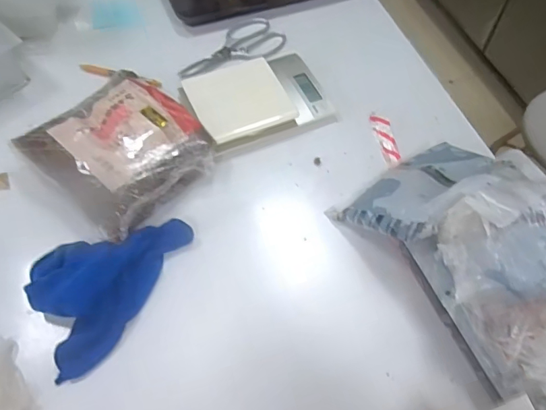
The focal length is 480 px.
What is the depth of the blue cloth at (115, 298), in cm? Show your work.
Edges: (24, 290), (193, 233)
Real size ≈ 21.0 cm
Size in pixels = √((193 − 24)² + (290 − 233)²) = 178 px
Distance from the camera = focal length × real size / size in pixels = 480 × 21.0 / 178 = 56.6 cm
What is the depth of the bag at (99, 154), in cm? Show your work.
Edges: (66, 191), (177, 101)
Real size ≈ 19.2 cm
Size in pixels = √((177 − 66)² + (191 − 101)²) = 143 px
Distance from the camera = focal length × real size / size in pixels = 480 × 19.2 / 143 = 64.4 cm
